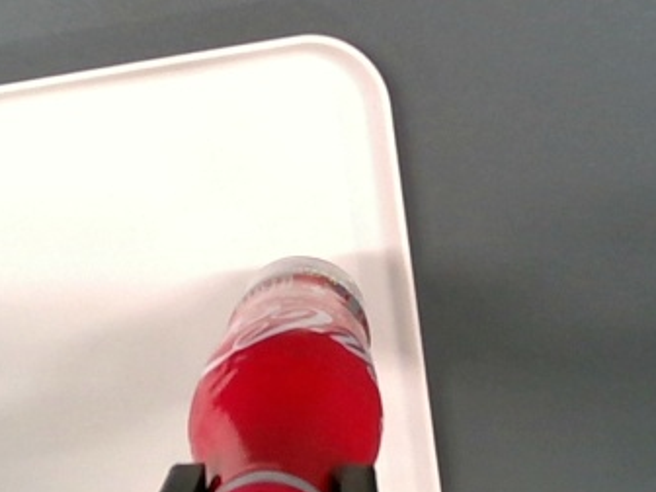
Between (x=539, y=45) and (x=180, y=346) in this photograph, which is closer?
(x=539, y=45)

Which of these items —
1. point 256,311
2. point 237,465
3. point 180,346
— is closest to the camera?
point 237,465

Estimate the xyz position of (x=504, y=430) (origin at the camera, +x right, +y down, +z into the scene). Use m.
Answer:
(0.088, 0.092, 0.376)

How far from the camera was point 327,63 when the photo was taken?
1.092ft

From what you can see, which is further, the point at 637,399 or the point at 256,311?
the point at 637,399

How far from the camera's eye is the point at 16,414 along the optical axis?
1.199ft

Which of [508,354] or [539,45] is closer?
[539,45]

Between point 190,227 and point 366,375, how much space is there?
0.557 feet

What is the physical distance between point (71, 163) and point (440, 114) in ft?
0.56

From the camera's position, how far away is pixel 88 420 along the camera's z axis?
366 millimetres

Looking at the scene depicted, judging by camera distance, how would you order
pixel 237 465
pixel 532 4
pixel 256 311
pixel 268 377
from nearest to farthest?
pixel 237 465 → pixel 268 377 → pixel 256 311 → pixel 532 4

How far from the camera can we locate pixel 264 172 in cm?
34.2

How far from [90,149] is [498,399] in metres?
0.23

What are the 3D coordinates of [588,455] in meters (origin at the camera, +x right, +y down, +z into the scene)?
(0.131, 0.106, 0.380)

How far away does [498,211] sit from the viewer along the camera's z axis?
35.3 centimetres

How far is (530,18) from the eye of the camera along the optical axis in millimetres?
334

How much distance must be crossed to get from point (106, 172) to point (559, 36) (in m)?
0.21

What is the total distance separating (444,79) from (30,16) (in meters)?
0.19

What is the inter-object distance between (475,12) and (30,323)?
251 millimetres

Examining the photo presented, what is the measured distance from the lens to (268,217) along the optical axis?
34.7cm

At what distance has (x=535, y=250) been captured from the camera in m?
0.36

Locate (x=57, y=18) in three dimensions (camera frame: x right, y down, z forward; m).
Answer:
(-0.121, -0.101, 0.331)

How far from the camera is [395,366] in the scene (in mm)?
362
